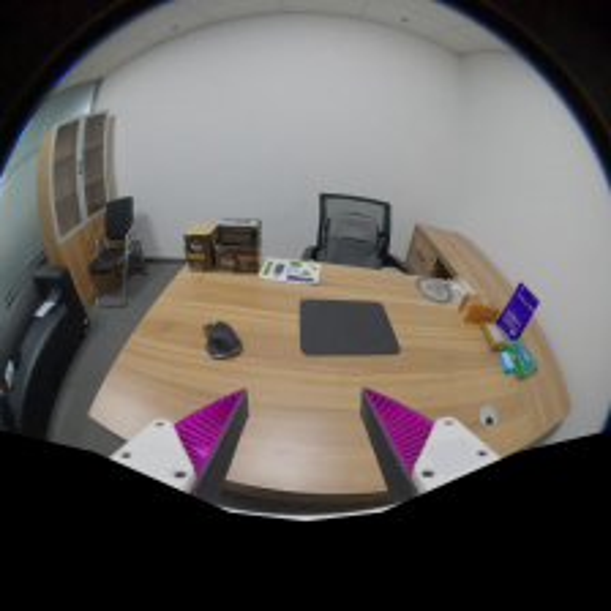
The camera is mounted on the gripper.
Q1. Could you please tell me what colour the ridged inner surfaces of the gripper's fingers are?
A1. The ridged inner surfaces of the gripper's fingers are bright magenta.

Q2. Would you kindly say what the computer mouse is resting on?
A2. On the desk

Q3. what is distance between the dark computer mouse at (222, 342) and the dark square mouse mat at (347, 328)
A3. approximately 12.5 in

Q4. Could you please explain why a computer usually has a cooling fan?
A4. A cooling fan moves heat away from the components so that they don't overheat.

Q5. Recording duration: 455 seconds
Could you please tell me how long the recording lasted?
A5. 455 seconds

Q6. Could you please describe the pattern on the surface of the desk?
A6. Wood grain

Q7. what depth is the dark computer mouse at (222, 342) at
A7. approximately 20.5 in

